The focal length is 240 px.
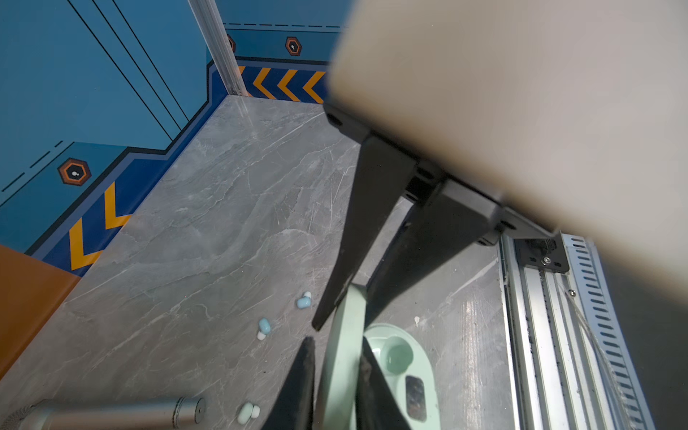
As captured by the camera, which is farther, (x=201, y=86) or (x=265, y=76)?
(x=265, y=76)

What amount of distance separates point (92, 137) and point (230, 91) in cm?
40.7

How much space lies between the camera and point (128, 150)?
1.609ft

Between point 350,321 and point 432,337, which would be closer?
point 350,321

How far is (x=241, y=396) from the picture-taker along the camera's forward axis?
1.071ft

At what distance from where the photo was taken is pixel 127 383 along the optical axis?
13.26 inches

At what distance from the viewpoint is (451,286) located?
39.5cm

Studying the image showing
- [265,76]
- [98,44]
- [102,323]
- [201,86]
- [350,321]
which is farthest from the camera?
[265,76]

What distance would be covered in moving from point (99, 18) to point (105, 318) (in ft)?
1.594

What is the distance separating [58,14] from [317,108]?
0.477 metres

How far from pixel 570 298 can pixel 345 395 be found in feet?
1.498

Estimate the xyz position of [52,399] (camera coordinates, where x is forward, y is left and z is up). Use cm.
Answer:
(32.8, 41.0, -24.2)

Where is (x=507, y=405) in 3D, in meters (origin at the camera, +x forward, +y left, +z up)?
(0.319, -0.204, -0.223)

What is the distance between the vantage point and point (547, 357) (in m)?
0.345

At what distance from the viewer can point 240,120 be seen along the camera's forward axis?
640 millimetres

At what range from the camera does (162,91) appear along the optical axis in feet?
1.779

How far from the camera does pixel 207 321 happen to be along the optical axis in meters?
0.377

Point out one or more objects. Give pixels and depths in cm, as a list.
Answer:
- tiny pale mint plastic earbud [247, 413]: 31.0 cm
